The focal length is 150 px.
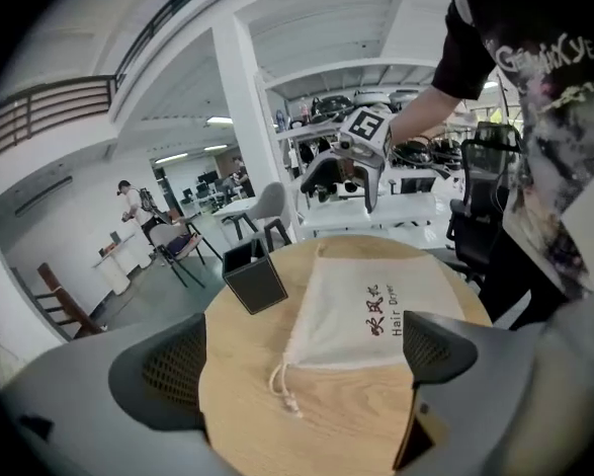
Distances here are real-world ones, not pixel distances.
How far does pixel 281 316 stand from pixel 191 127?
4.713m

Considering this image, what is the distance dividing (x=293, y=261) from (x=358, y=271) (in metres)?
0.176

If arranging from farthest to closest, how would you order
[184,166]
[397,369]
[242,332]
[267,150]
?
1. [184,166]
2. [267,150]
3. [242,332]
4. [397,369]

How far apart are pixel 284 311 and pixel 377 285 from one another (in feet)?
0.637

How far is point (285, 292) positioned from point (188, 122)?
177.88 inches

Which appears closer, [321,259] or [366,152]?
[366,152]

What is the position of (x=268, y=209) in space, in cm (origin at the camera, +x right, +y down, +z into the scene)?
(-24.0, -24.3, 127.9)

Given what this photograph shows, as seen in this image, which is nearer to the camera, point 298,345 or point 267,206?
point 298,345

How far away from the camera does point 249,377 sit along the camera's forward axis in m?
0.191

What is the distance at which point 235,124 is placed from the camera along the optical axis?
1013mm

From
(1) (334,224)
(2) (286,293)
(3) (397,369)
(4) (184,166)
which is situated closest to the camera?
(3) (397,369)

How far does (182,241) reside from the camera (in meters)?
1.509

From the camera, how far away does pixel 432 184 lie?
1412mm

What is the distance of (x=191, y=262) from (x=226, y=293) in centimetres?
239.9

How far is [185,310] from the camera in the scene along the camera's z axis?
1356 millimetres

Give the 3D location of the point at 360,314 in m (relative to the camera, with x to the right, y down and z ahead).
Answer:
(0.107, 0.131, 0.231)

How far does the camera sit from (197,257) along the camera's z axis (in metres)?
2.316

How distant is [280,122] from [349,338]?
1389 millimetres

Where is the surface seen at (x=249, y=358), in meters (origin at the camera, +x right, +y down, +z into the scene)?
(-0.085, 0.206, 0.220)

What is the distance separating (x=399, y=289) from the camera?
0.250 m

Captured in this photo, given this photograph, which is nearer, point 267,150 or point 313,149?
point 267,150

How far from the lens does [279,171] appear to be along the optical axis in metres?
1.274

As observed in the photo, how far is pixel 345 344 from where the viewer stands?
196 mm
